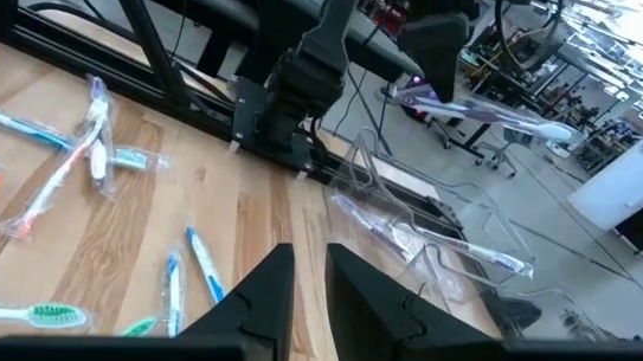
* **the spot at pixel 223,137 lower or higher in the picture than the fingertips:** higher
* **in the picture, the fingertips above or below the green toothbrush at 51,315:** above
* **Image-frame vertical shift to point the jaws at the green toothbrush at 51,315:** down
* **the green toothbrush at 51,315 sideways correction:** left 0.143 m
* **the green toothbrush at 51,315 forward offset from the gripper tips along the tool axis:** 0.093 m
